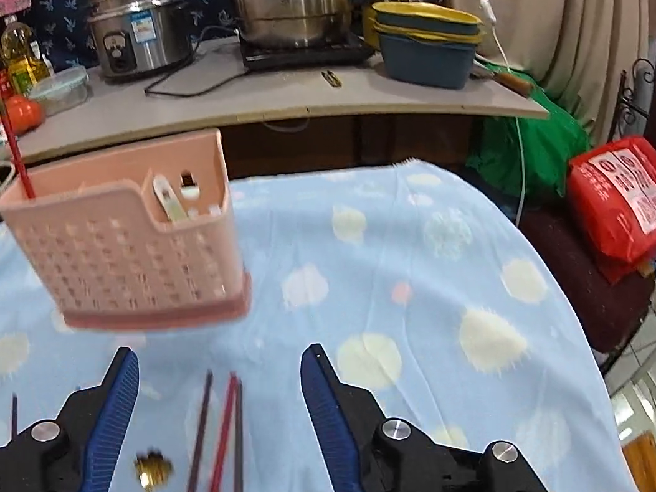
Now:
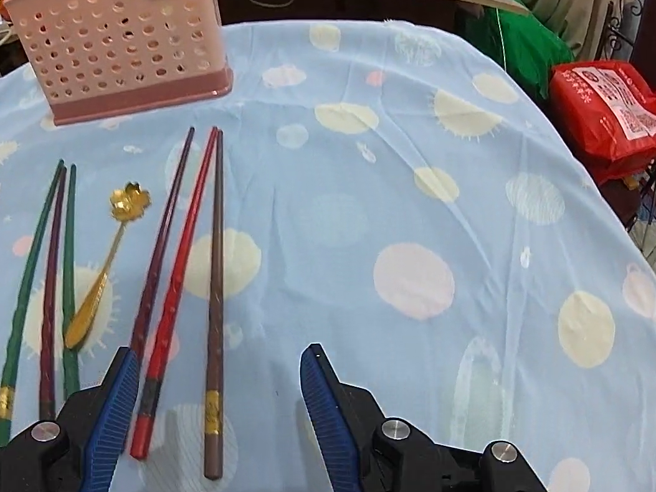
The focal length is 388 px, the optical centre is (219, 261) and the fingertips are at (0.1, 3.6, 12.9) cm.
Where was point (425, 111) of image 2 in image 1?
[450, 339]
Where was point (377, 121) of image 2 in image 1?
[399, 365]
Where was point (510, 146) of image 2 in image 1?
[530, 379]
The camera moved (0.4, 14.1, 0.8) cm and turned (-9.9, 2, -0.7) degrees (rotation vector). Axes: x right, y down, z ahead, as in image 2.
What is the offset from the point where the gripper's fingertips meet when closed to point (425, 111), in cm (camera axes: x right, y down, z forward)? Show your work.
Same point in image 1: (450, 339)
Lens distortion: too large to triangulate
Depth ≈ 26.7 cm
Right of the camera ≈ 16.9 cm
Down from the camera ≈ -12.3 cm
Offset = (right, down, depth) - fingertips = (16.9, -12.3, 26.7) - (0.1, 3.6, 12.9) = (16.8, -15.9, 13.8) cm
Between the fingers? no
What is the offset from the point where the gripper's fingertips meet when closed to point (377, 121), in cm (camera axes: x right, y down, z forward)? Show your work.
Same point in image 1: (399, 365)
Lens distortion: too large to triangulate
Depth ≈ 26.8 cm
Right of the camera ≈ 12.2 cm
Down from the camera ≈ -10.9 cm
Offset = (right, down, depth) - fingertips = (12.2, -10.9, 26.8) - (0.1, 3.6, 12.9) = (12.1, -14.5, 13.9) cm
Between the fingers? no
